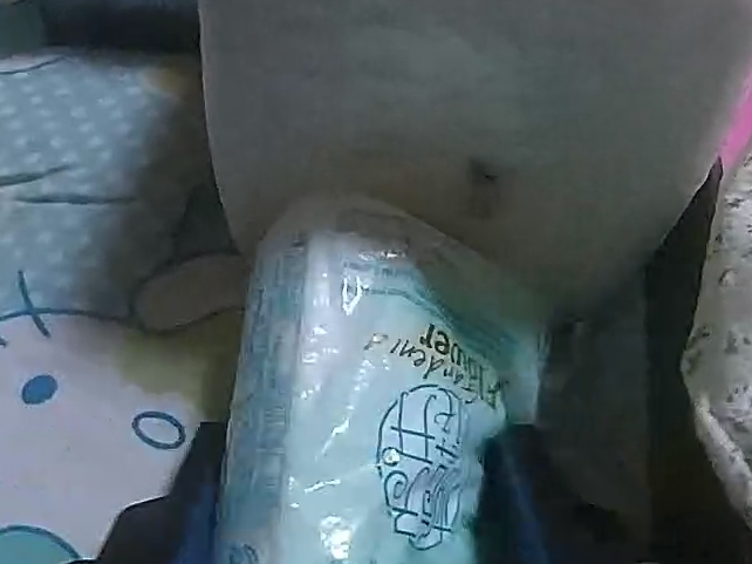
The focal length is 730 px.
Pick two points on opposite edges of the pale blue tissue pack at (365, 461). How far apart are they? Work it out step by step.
Physical span ≈ 3.9 cm
Endpoints: (227, 437), (484, 482)
Apparent span = √((484 − 227)² + (482 − 437)²) = 261 px
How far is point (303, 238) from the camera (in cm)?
10.8
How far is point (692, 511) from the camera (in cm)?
11.0
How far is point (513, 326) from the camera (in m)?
0.119
